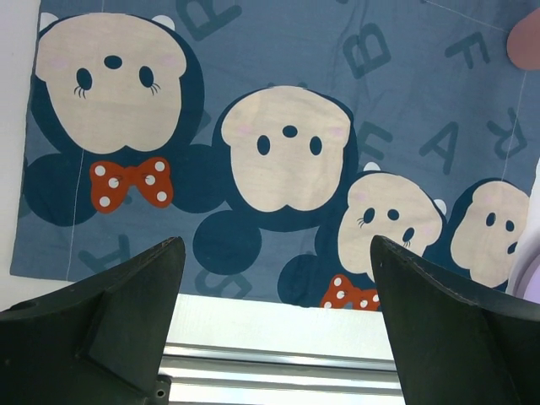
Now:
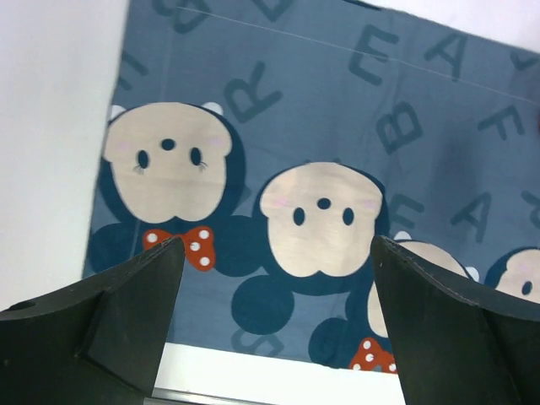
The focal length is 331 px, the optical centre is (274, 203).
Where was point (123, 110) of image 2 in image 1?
[56, 19]
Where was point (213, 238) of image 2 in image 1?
[170, 170]
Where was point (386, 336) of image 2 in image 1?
[356, 272]
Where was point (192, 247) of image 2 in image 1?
[147, 181]
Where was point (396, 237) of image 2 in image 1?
[365, 167]
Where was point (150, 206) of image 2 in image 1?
[95, 134]
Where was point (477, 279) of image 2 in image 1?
[445, 212]
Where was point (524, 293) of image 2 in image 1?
[488, 224]
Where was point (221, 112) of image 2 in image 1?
[173, 27]
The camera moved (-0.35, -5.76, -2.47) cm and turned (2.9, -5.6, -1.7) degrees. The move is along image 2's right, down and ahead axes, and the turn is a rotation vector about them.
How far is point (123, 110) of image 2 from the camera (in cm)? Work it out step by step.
Match in image 1: (56, 19)
Lens distortion: small
Without the rotation = (56, 19) rotated by (-2.9, 5.6, 1.7) degrees = (109, 44)
Shift in y = 44 - 110 = -66 px
Pixels from centre = 44 - 203 = -159 px
Depth = (focal length · move down - pixels from centre · move ahead) / shift = (331 · (-5.76) - (-159) · (-2.47)) / (-66) = (-1906.56 - 392.73) / (-66) = -2299.29 / (-66) = 34.8 cm
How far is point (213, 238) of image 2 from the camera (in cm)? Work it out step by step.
Match in image 1: (170, 170)
Lens distortion: small
Without the rotation = (170, 170) rotated by (-2.9, 5.6, 1.7) degrees = (206, 185)
Shift in y = 185 - 238 = -53 px
Pixels from centre = 185 - 203 = -18 px
Depth = (focal length · move down - pixels from centre · move ahead) / shift = (331 · (-5.76) - (-18) · (-2.47)) / (-53) = (-1906.56 - 44.46) / (-53) = -1951.02 / (-53) = 36.8 cm
